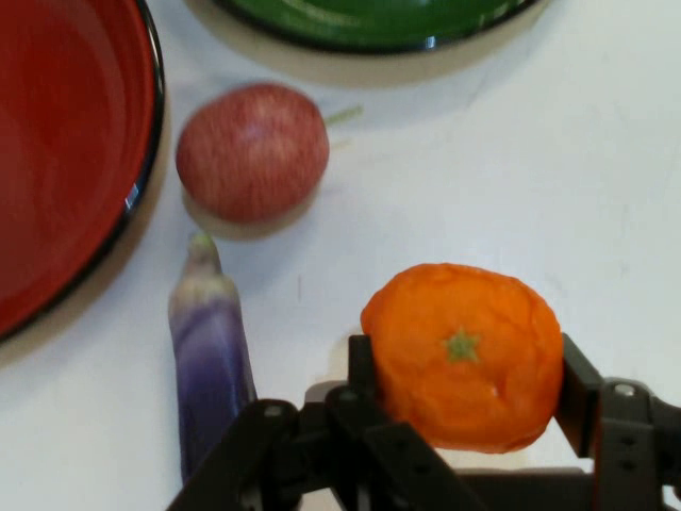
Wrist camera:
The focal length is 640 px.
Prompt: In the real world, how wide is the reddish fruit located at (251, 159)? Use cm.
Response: approximately 6.5cm

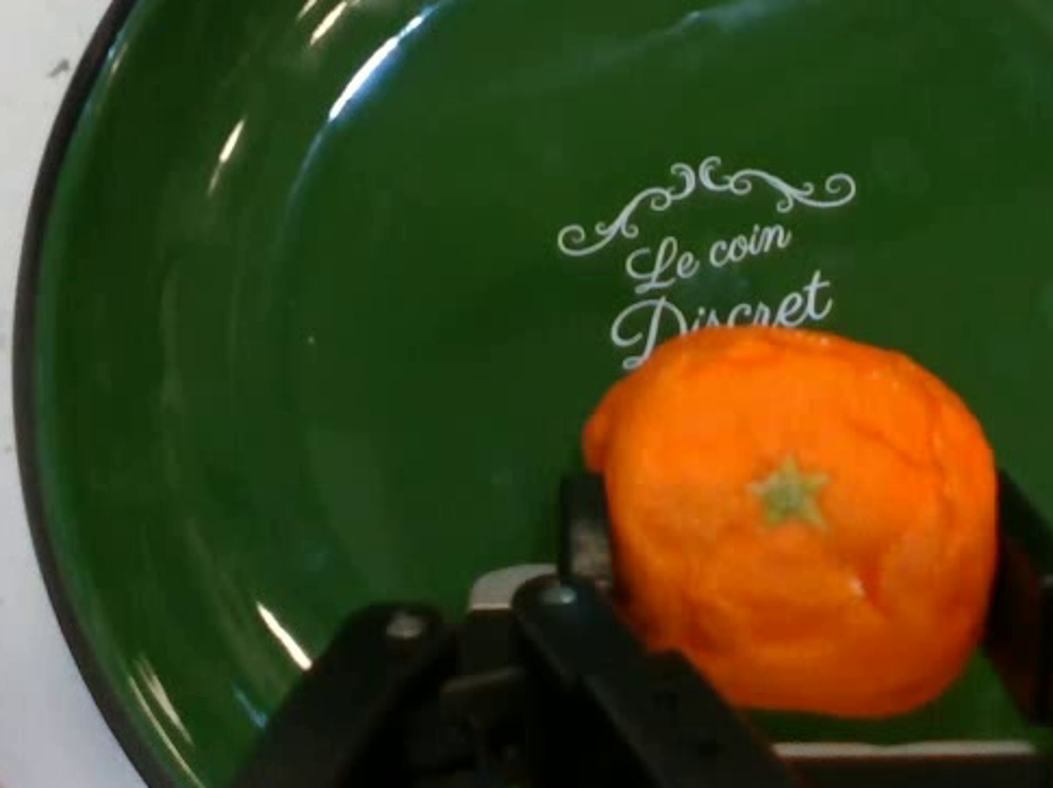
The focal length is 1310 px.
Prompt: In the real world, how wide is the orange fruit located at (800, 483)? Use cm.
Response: approximately 4.6cm

